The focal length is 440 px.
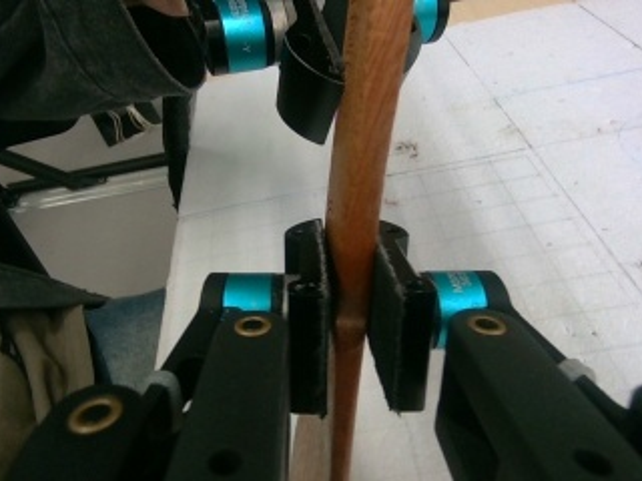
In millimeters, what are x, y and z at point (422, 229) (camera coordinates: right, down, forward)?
(60, -7, 267)

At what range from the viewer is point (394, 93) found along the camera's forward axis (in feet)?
0.24

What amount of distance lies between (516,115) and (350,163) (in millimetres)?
293

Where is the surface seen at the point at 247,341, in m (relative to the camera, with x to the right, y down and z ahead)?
(-0.011, 0.015, 0.063)

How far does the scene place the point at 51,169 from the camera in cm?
142.2

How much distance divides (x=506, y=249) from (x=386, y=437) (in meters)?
0.12

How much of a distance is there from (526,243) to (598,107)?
14.5cm

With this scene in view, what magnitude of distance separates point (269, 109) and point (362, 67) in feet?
1.07

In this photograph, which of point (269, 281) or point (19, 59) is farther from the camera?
point (19, 59)

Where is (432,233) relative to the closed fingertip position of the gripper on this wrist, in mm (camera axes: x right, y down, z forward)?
(63, -10, 150)

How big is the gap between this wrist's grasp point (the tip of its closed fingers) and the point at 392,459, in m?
0.12

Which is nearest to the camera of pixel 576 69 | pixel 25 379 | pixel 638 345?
pixel 638 345

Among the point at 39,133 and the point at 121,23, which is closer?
the point at 121,23

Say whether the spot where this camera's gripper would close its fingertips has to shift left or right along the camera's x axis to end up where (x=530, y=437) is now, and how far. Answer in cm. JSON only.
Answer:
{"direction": "right", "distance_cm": 2.0}

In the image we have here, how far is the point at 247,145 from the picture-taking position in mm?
353

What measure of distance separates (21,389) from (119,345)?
0.06 meters

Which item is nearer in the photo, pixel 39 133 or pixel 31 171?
pixel 39 133

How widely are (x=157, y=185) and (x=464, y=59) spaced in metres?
1.24

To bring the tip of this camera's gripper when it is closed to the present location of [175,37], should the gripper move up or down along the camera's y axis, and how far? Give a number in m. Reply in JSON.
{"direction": "up", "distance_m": 0.121}

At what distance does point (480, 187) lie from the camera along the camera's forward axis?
28.3 centimetres

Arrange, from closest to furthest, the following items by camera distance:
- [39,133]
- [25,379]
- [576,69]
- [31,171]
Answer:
[25,379] → [39,133] → [576,69] → [31,171]

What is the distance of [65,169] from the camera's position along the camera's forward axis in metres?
1.58

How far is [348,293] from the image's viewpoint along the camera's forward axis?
0.308 ft

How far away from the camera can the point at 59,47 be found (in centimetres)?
22.2

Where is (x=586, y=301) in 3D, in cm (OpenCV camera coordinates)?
(13.0, 3.0, 22.0)

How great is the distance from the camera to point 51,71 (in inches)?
9.30

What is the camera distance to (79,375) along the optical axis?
0.29m
